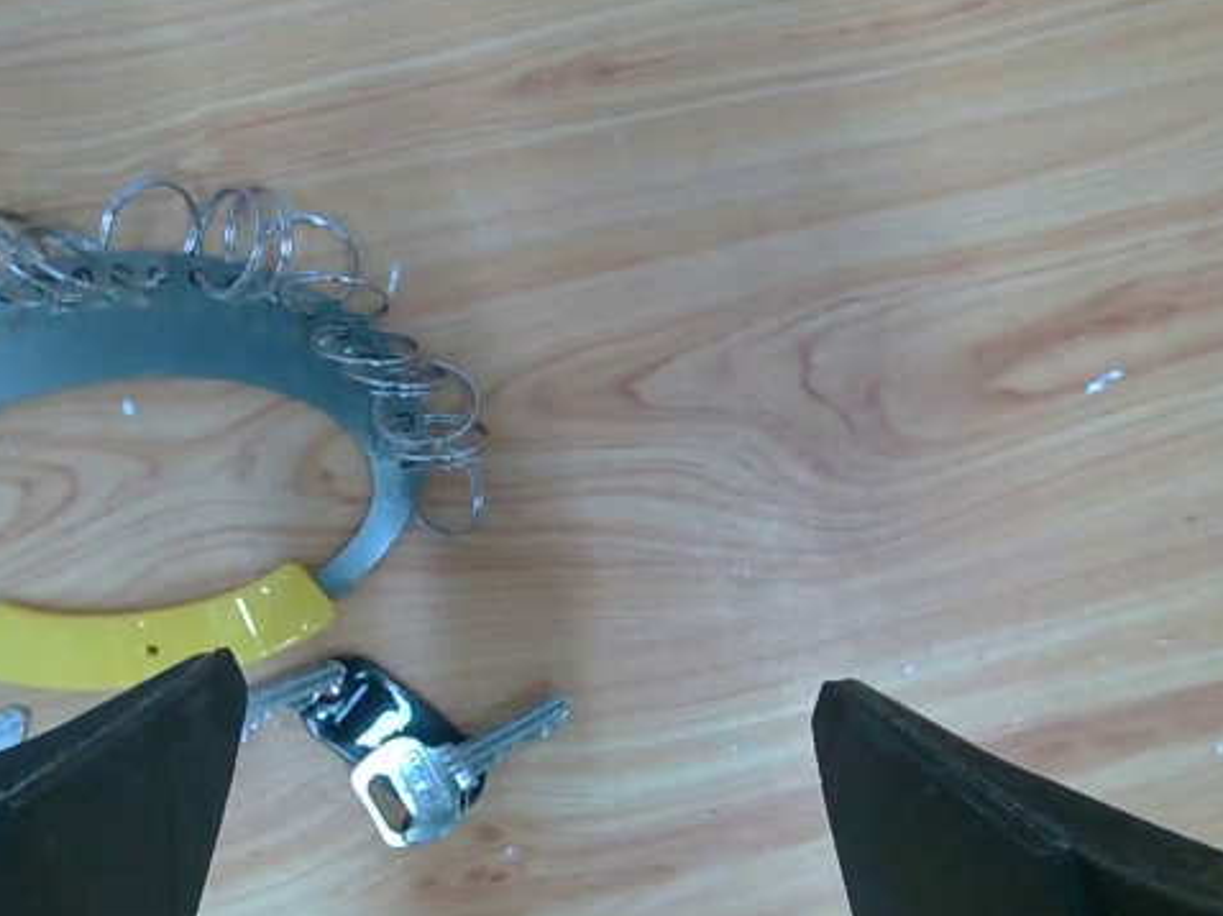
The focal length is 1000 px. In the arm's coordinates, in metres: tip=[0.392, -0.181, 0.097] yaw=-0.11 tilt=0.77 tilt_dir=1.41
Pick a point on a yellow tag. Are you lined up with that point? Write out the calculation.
Yellow tag: at (42, 648)
Where the gripper would land if lowered straight down: (510, 610)
Error right in the picture ≈ -0.107 m
Error up in the picture ≈ -0.010 m
Picture right, in the arm's axes = (cos(yaw), sin(yaw)) = (cos(-0.11), sin(-0.11)) = (0.994, -0.110)
Picture up, in the arm's axes = (-sin(yaw), cos(yaw)) = (0.110, 0.994)
Move = error right × picture right + error up × picture up = -0.107 × (0.994, -0.110) + (-0.010) × (0.110, 0.994) = (-0.107, 0.002) m
Target = tip + move = (0.392, -0.181) + (-0.107, 0.002) = (0.285, -0.179) m
Length of the move = √((-0.107)² + 0.002²) = 0.107 m
Lined up (within 0.02 m)? 0.107 ≥ 0.02, so no
